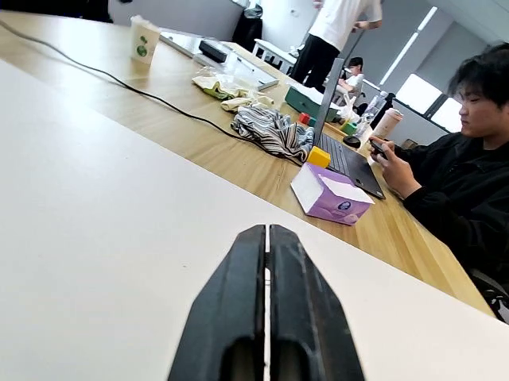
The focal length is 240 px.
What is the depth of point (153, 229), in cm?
25.7
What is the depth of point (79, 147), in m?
0.293
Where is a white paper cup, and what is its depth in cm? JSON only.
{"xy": [145, 33], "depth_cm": 60.0}
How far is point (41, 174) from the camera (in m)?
0.244
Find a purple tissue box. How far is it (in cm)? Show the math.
Pixel: (328, 194)
Endpoints: (291, 182), (366, 209)
Span in pixels = √((366 - 291)² + (209 - 182)²) = 80 px
Actual span ≈ 15.4 cm
Distance from the camera = focal length × actual span / span in pixels = 240 × 15.4 / 80 = 46.2 cm
